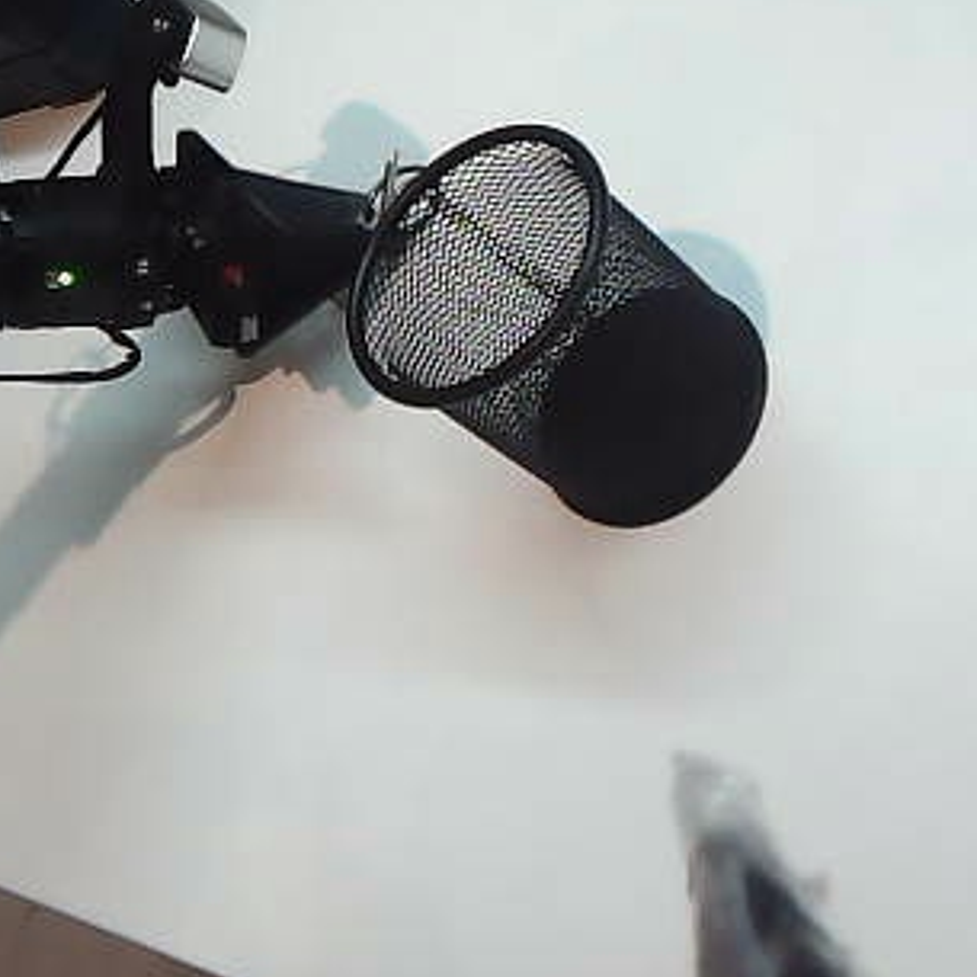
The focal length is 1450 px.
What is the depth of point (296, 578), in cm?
54.5
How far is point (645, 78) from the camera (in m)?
0.55
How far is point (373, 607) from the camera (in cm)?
51.1
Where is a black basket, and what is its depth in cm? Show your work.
Location: (514, 305)
Endpoints: (407, 190), (697, 498)
Apparent size = sqrt((697 - 407)^2 + (498 - 190)^2) = 423 px
Real size: about 12.7 cm
Distance from the camera = focal length * real size / apparent size = 1450 * 12.7 / 423 = 43.5 cm
